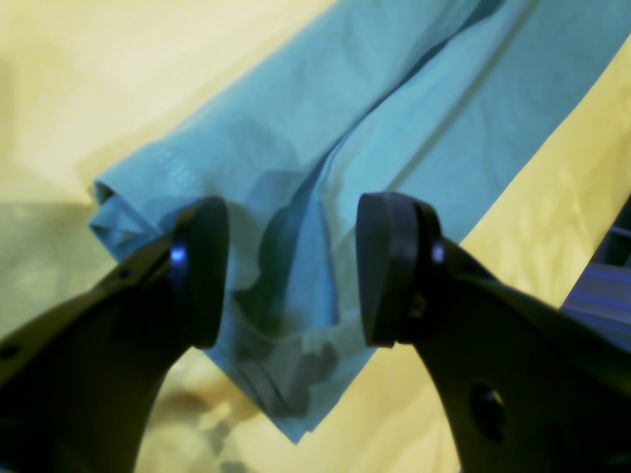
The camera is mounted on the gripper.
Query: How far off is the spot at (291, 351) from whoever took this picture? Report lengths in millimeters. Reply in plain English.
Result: Measured from the camera, the spot at (291, 351) is 163 millimeters away.
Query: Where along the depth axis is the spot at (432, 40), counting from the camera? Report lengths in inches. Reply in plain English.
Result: The z-distance from the camera to the spot at (432, 40) is 7.4 inches.
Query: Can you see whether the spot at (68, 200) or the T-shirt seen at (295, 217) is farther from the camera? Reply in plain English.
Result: Of the spot at (68, 200) and the T-shirt seen at (295, 217), the one farther from the camera is the T-shirt seen at (295, 217).
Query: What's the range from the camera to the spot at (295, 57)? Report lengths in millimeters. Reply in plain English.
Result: The z-distance from the camera to the spot at (295, 57) is 151 millimeters.
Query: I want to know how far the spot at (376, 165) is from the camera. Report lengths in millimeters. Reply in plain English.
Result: The depth of the spot at (376, 165) is 178 millimeters.
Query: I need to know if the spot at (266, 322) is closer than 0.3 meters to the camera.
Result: Yes
